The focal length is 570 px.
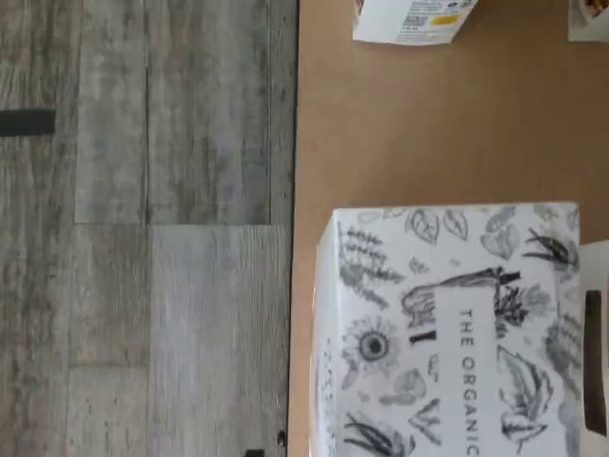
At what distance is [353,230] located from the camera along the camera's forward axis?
0.485 feet

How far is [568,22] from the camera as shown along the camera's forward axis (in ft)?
1.123

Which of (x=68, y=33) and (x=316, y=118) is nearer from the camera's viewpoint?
(x=316, y=118)

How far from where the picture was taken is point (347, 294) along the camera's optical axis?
0.481 ft

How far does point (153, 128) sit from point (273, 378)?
0.635ft

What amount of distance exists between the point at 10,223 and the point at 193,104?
14.9 centimetres

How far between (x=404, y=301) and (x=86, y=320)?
307 millimetres

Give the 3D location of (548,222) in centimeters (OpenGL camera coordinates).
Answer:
(6.0, 0.4, -14.7)

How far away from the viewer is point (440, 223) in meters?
0.147

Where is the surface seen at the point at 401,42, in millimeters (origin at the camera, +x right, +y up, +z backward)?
(51, 113, -331)

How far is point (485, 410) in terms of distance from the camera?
0.456 ft

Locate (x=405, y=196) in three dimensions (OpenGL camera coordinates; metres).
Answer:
(0.054, 0.025, -0.332)

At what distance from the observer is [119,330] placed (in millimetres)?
392

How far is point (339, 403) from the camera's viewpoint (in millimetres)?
147

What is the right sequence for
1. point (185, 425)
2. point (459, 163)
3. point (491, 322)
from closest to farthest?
point (491, 322)
point (459, 163)
point (185, 425)

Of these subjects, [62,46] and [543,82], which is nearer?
[543,82]

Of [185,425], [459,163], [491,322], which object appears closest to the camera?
[491,322]

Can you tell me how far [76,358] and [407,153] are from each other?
0.843ft

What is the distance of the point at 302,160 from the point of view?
0.333 meters

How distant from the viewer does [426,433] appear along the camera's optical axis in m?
0.140

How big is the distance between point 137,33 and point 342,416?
0.352 meters

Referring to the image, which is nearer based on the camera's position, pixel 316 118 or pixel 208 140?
pixel 316 118

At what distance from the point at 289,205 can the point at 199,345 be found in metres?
0.115
